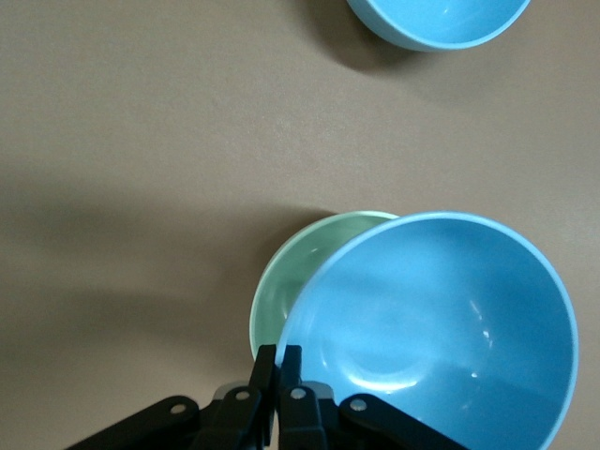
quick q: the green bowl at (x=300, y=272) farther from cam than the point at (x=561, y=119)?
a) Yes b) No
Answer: b
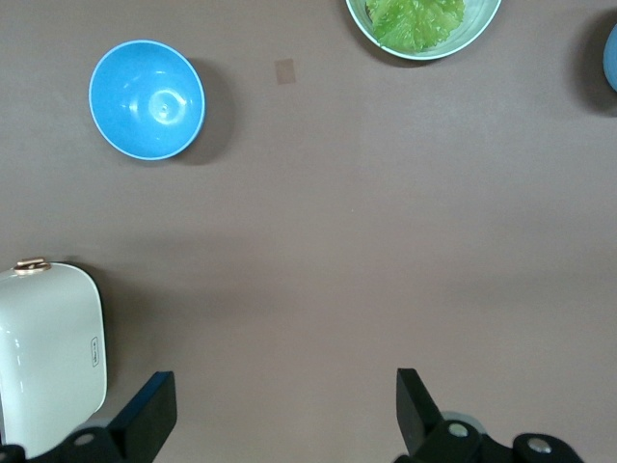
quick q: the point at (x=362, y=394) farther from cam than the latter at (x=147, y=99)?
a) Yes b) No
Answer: a
